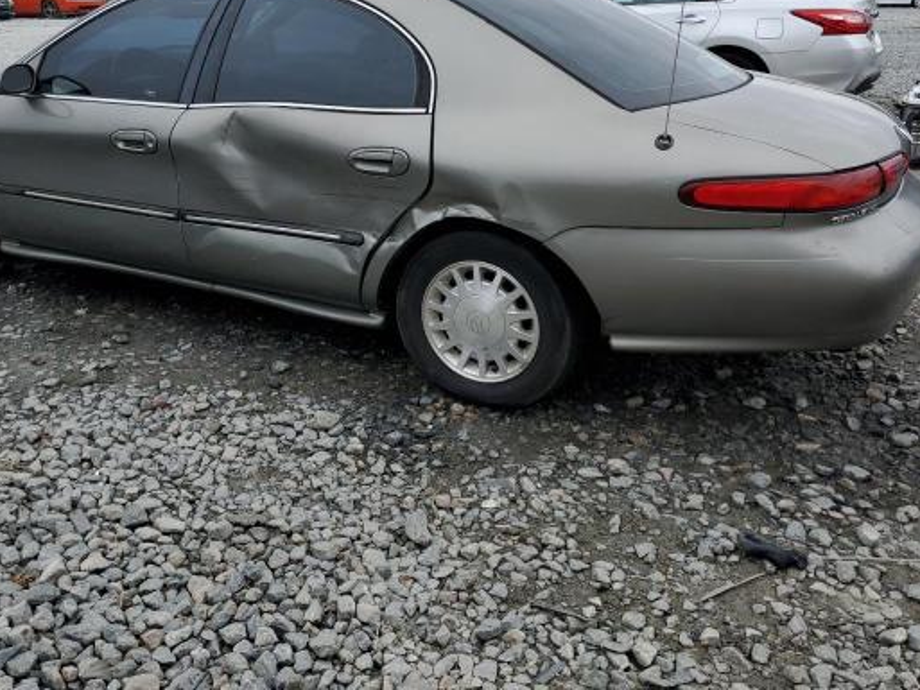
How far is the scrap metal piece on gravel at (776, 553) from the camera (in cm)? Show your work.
Edges: (737, 540), (806, 566)
True size ≈ 20.4 cm
Apparent size = √((806 − 737)² + (566 − 540)²) = 74 px
Focal length ≈ 1000 px
Distance = focal length × true size ÷ apparent size = 1000 × 20.4 ÷ 74 = 275.7 cm
